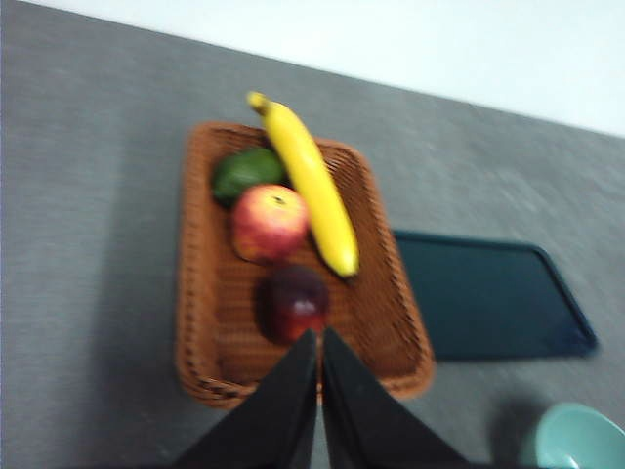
When packing items in order from the camera's right side to its left side, would the gripper be packed after the red-orange fruit @ (268, 222)? -> no
Scrolling through this picture from its lower end, which of the green fruit @ (246, 173) or the plum do you come across first? -> the plum
